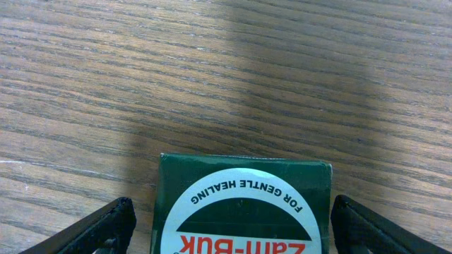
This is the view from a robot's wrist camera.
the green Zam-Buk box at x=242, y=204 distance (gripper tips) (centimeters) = 1.7
